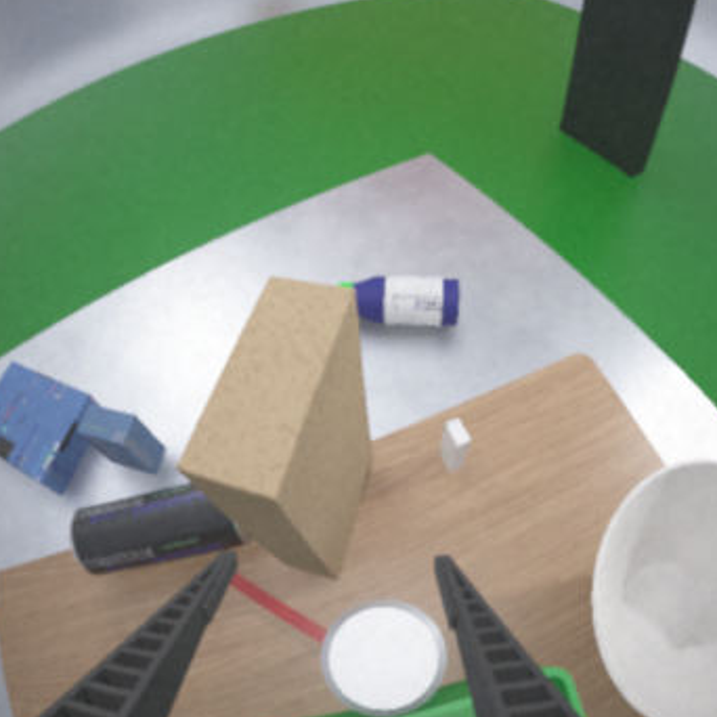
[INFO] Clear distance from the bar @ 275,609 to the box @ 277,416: 24 mm
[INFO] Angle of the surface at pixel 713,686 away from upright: 34°
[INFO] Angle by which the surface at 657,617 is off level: 0°
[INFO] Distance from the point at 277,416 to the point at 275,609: 201 mm
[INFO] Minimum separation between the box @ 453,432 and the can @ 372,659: 116 mm
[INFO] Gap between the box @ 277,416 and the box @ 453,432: 51 mm
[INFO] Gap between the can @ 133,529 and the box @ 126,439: 28 mm
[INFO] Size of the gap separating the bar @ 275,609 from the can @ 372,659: 7 mm
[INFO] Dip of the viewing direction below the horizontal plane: 56°
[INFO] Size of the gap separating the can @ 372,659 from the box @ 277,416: 36 mm
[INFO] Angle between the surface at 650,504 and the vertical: 32°
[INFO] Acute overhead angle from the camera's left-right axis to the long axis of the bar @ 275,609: 31°
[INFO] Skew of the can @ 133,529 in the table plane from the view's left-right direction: 16°
